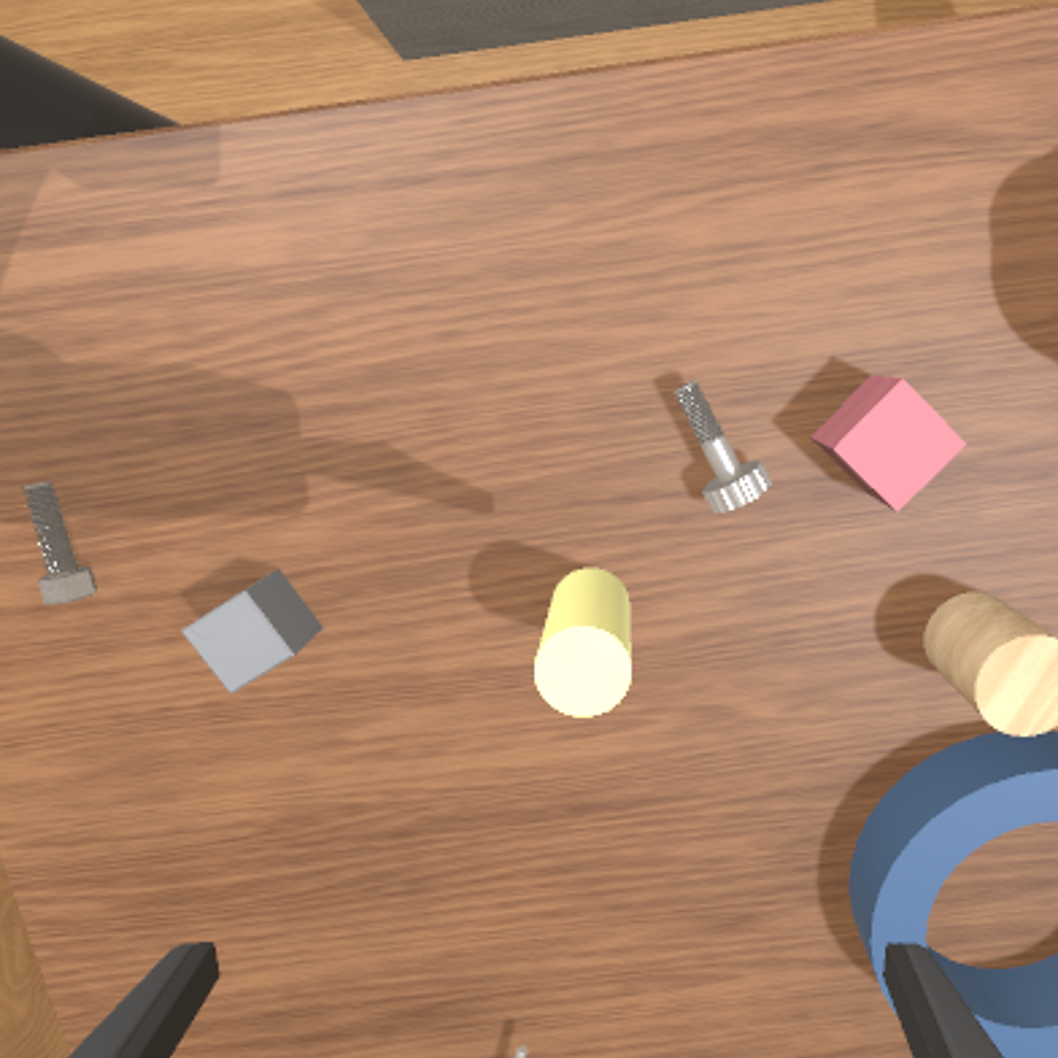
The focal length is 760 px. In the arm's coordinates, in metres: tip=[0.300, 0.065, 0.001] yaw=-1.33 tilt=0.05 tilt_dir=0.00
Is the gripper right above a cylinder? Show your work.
Cylinder: pixel (587, 646)
Where the gripper would land: (586, 651)
Gap right in the picture ≈ 0.000 m
Gap up in the picture ≈ 0.002 m
Picture right, in the arm's axes = (cos(yaw), sin(yaw)) = (cos(-1.33), sin(-1.33)) = (0.238, -0.971)
Picture up, in the arm's axes = (-sin(yaw), cos(yaw)) = (0.971, 0.238)
Move = gap right × picture right + gap up × picture up = 0.000 × (0.238, -0.971) + 0.002 × (0.971, 0.238) = (0.002, 0.000) m
Target = tip + move = (0.300, 0.065) + (0.002, 0.000) = (0.302, 0.065) m
Distance to move = √(0.002² + 0.000²) = 0.002 m
Lined up (within 0.02 m)? 0.002 < 0.02, so yes
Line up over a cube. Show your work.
Cube: pixel (255, 632)
Where the gripper would land: (586, 651)
Gap right in the picture ≈ -0.096 m
Gap up in the picture ≈ -0.004 m
Picture right, in the arm's axes = (cos(yaw), sin(yaw)) = (cos(-1.33), sin(-1.33)) = (0.238, -0.971)
Picture up, in the arm's axes = (-sin(yaw), cos(yaw)) = (0.971, 0.238)
Move = gap right × picture right + gap up × picture up = -0.096 × (0.238, -0.971) + (-0.004) × (0.971, 0.238) = (-0.027, 0.092) m
Target = tip + move = (0.300, 0.065) + (-0.027, 0.092) = (0.273, 0.157) m
Distance to move = √((-0.027)² + 0.092²) = 0.096 m
Already lined up (within 0.02 m)? 0.096 ≥ 0.02, so no
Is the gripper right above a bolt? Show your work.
Bolt: pixel (730, 476)
Where the gripper would land: (586, 651)
Gap right in the picture ≈ 0.039 m
Gap up in the picture ≈ 0.039 m
Picture right, in the arm's axes = (cos(yaw), sin(yaw)) = (cos(-1.33), sin(-1.33)) = (0.238, -0.971)
Picture up, in the arm's axes = (-sin(yaw), cos(yaw)) = (0.971, 0.238)
Move = gap right × picture right + gap up × picture up = 0.039 × (0.238, -0.971) + 0.039 × (0.971, 0.238) = (0.047, -0.029) m
Target = tip + move = (0.300, 0.065) + (0.047, -0.029) = (0.347, 0.036) m
Distance to move = √(0.047² + (-0.029)²) = 0.055 m
Lined up (within 0.02 m)? 0.055 ≥ 0.02, so no
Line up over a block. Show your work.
Block: pixel (889, 441)
Where the gripper would land: (586, 651)
Gap right in the picture ≈ 0.080 m
Gap up in the picture ≈ 0.050 m
Picture right, in the arm's axes = (cos(yaw), sin(yaw)) = (cos(-1.33), sin(-1.33)) = (0.238, -0.971)
Picture up, in the arm's axes = (-sin(yaw), cos(yaw)) = (0.971, 0.238)
Move = gap right × picture right + gap up × picture up = 0.080 × (0.238, -0.971) + 0.050 × (0.971, 0.238) = (0.068, -0.066) m
Target = tip + move = (0.300, 0.065) + (0.068, -0.066) = (0.368, -0.001) m
Distance to move = √(0.068² + (-0.066)²) = 0.095 m
Already lined up (within 0.02 m)? 0.095 ≥ 0.02, so no
